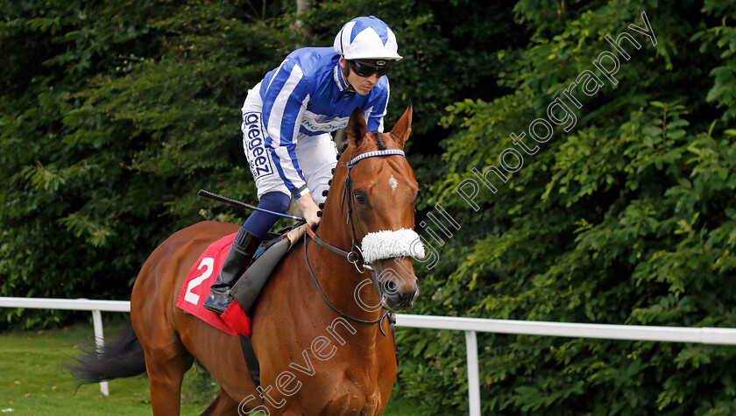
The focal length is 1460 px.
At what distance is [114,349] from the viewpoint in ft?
30.3

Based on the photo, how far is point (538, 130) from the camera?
40.7 ft

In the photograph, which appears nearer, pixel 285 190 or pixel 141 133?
pixel 285 190

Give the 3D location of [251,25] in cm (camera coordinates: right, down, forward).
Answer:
(-148, -231, 1848)

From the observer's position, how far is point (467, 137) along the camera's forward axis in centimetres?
1284

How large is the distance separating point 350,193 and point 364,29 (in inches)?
35.0

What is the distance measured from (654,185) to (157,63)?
10.5 metres

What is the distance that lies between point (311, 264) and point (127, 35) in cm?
1512

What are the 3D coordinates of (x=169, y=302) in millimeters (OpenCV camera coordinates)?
(-1100, 525, 8078)

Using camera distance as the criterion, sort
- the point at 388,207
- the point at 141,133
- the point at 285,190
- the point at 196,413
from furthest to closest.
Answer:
the point at 141,133 → the point at 196,413 → the point at 285,190 → the point at 388,207

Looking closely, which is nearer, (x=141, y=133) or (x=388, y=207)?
(x=388, y=207)

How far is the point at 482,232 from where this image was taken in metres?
14.4

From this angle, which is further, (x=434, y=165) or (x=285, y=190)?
(x=434, y=165)

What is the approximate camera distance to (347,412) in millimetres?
5754

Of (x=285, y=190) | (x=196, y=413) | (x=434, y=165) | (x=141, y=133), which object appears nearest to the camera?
(x=285, y=190)

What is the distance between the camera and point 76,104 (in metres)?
21.7

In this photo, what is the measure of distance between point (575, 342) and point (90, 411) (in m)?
4.15

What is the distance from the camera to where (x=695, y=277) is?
9.98m

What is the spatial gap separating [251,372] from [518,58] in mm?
9131

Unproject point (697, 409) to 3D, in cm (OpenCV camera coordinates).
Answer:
(227, 139, 1007)

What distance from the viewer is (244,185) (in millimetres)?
16484

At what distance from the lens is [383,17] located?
16.0m

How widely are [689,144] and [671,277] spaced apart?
1.04 metres
